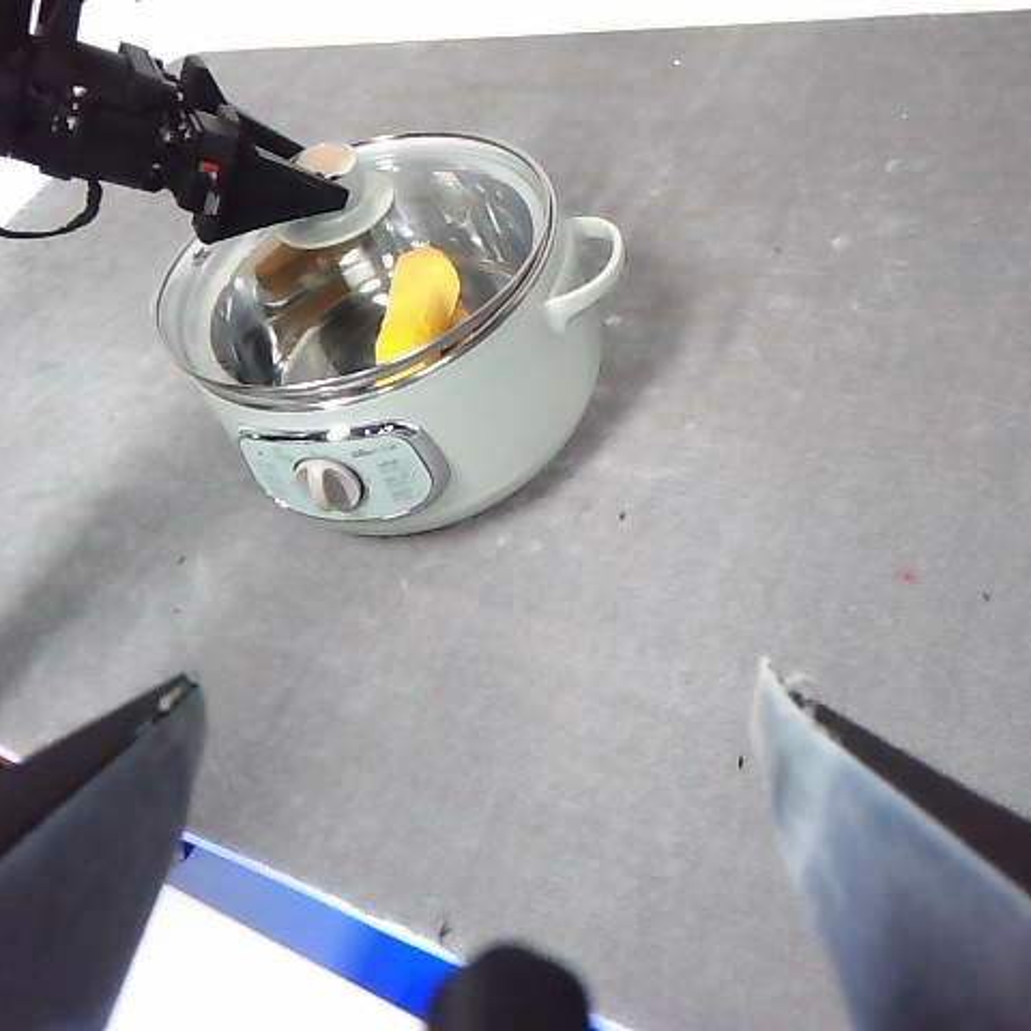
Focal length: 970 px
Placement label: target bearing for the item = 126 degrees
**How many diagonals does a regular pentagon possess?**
A regular pentagon possesses five diagonals.

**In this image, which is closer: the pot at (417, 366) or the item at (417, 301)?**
pot

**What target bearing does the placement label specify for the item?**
126 degrees

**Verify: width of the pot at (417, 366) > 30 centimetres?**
no

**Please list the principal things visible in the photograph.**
Electric cooker, lid, yellow object, robotic arm, gripper jaws, grey surface

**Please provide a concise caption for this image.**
Robotic arm at a covered electric cooker

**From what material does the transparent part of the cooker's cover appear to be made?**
The transparent part of the cover appears to be made of glass.

